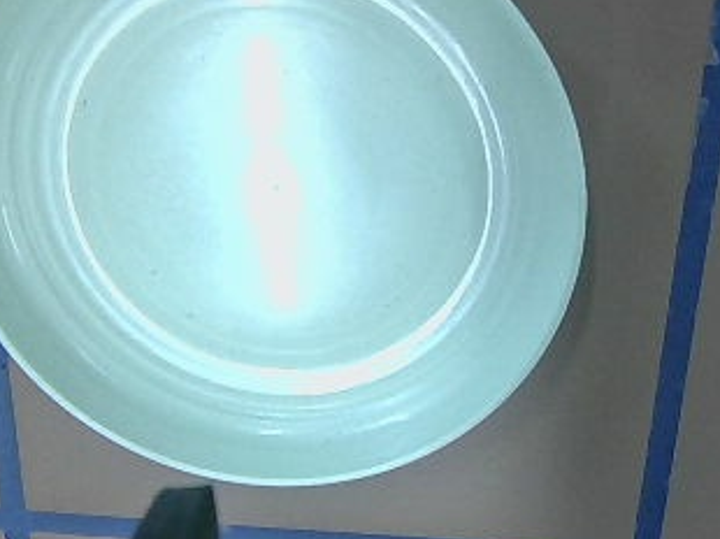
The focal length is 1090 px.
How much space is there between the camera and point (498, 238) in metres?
0.343

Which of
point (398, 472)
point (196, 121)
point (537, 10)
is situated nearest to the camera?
point (537, 10)

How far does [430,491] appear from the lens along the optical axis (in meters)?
0.400

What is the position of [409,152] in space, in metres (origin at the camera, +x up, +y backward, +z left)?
(0.037, -0.341, -0.016)

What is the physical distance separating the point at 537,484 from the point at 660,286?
8.9 cm

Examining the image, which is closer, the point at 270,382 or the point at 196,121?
the point at 196,121

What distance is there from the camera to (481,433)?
0.387 meters

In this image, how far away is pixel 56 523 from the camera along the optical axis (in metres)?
0.426

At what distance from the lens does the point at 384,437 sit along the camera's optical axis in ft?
1.209

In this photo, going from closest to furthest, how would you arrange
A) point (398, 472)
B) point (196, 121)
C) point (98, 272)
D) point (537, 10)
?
1. point (537, 10)
2. point (196, 121)
3. point (98, 272)
4. point (398, 472)

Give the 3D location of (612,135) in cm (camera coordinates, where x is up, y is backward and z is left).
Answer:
(4.2, -33.6, -7.9)

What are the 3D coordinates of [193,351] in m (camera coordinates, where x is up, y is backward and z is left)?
(-0.028, -0.378, 0.056)

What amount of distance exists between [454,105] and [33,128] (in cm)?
13.1

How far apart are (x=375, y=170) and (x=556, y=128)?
0.061 m

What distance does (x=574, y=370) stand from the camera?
14.65 inches

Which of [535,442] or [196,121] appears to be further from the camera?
[535,442]

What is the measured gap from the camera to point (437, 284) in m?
0.356

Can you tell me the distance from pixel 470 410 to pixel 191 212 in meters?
0.111

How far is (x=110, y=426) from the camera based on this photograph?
0.373 meters

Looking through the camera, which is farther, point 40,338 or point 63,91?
point 40,338

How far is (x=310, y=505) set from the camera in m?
0.409

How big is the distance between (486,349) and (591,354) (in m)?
0.041

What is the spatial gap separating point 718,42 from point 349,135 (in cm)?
11.7
